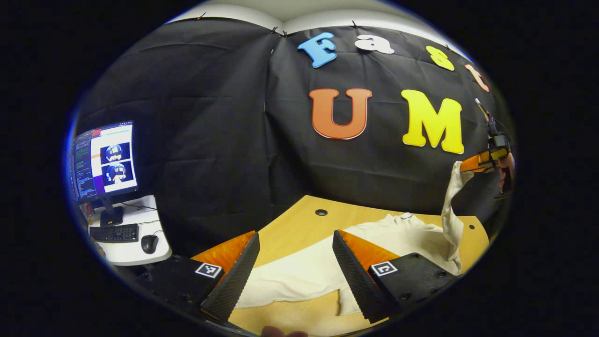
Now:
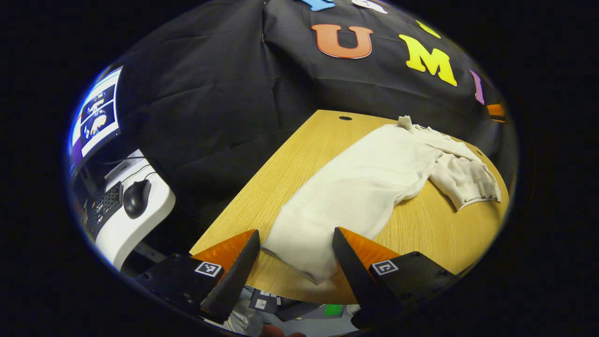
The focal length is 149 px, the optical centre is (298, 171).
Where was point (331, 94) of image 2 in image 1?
[319, 180]
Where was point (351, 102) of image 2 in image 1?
[337, 189]
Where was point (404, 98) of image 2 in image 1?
[393, 184]
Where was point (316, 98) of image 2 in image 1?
[305, 183]
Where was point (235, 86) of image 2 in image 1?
[234, 164]
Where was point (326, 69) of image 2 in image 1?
[318, 153]
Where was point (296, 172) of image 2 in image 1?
hidden
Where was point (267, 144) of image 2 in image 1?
[258, 216]
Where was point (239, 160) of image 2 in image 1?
[232, 225]
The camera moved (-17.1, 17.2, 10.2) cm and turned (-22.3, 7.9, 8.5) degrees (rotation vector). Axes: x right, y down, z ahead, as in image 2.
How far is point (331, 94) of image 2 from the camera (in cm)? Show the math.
Same point in image 1: (319, 180)
Lens distortion: too large to triangulate
Estimated depth ≈ 64.0 cm
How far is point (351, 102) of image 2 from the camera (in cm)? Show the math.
Same point in image 1: (337, 189)
Lens distortion: too large to triangulate
Estimated depth ≈ 63.9 cm
